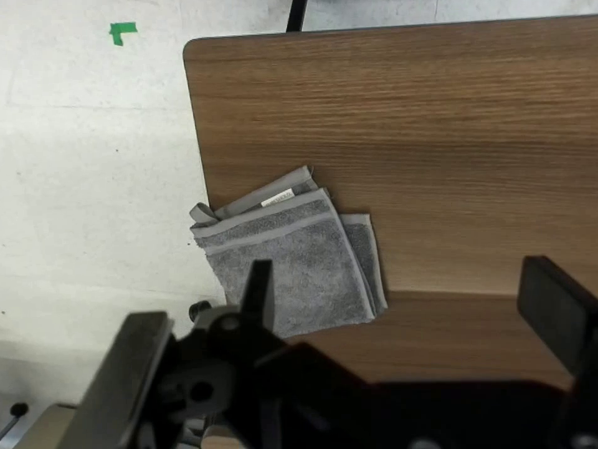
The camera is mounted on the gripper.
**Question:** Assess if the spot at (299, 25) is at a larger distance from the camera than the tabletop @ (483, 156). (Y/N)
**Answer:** Y

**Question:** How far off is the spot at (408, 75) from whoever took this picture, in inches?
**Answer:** The spot at (408, 75) sits about 15.9 in away.

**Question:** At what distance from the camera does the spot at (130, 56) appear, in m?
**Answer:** The depth is 1.128 m.

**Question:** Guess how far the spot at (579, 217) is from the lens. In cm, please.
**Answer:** I'd estimate 42.2 cm.

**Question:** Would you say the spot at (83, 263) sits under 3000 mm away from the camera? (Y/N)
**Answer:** Y

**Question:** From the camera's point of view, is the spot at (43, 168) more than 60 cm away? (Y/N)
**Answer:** Y

